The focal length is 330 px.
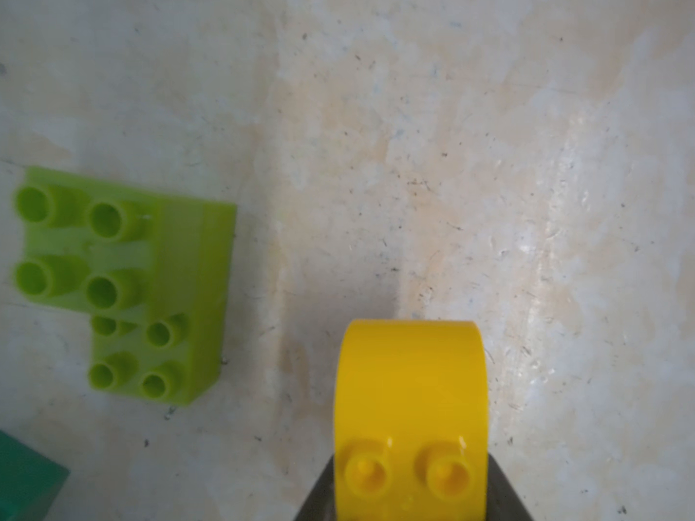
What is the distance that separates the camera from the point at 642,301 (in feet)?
0.341

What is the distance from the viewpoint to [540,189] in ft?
0.346

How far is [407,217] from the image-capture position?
4.45 inches

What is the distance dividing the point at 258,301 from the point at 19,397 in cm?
9.5

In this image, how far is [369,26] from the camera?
0.108 m

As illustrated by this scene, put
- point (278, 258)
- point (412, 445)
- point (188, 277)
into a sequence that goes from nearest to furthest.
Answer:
1. point (412, 445)
2. point (188, 277)
3. point (278, 258)

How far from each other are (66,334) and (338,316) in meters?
0.098

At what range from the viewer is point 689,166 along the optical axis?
0.097 m

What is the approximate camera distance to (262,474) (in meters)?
0.132

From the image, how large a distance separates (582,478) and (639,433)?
0.093ft

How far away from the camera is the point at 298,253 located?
12.0 centimetres

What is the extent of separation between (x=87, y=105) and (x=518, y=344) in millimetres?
165

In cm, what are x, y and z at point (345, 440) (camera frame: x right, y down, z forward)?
(0.0, 3.3, 6.3)

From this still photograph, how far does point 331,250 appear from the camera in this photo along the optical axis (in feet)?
0.387

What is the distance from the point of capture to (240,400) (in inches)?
5.09

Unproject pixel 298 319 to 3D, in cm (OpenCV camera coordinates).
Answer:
(-1.7, 2.1, 12.2)

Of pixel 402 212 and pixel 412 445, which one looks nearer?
pixel 412 445

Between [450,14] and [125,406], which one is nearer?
[450,14]

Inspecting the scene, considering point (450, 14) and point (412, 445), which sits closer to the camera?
point (412, 445)

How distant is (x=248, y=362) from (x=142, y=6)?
0.370 feet

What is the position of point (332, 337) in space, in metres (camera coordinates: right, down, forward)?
(-0.005, 0.027, 0.122)

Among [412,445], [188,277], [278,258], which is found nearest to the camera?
[412,445]
